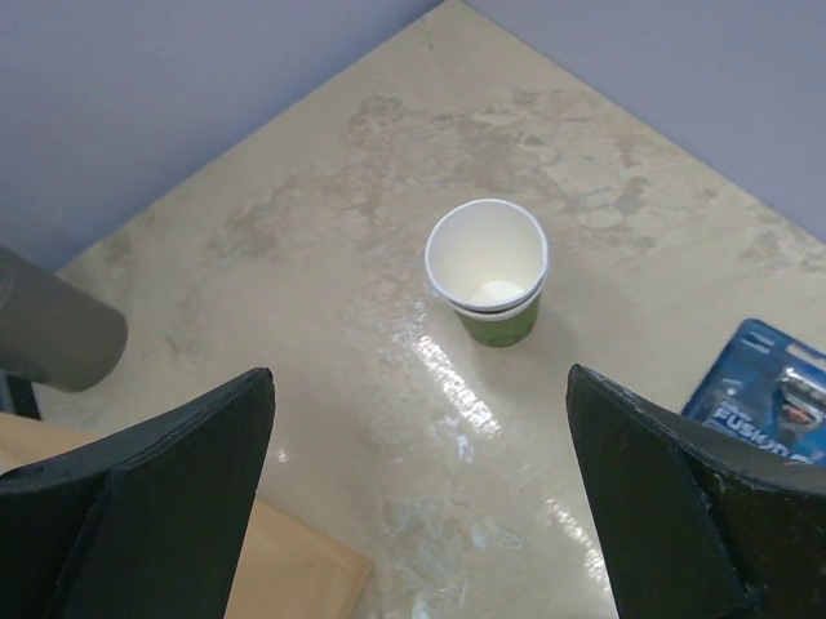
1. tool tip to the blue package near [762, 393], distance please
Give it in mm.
366
